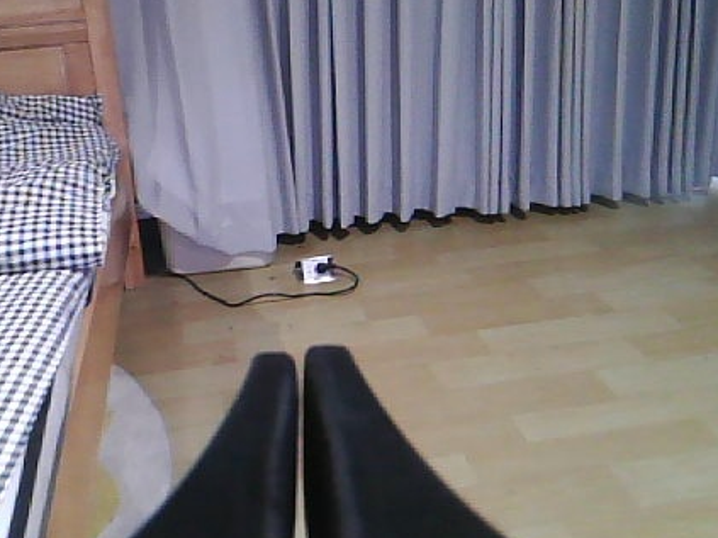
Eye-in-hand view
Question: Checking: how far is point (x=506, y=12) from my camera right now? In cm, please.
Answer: 265.9 cm

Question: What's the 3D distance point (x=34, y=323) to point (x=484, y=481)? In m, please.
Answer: 0.841 m

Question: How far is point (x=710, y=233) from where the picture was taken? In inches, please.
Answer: 109.6 in

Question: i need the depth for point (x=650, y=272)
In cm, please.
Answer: 252.6 cm

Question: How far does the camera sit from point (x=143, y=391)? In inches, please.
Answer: 78.6 in

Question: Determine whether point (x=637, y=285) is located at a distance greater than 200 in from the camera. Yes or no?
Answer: No

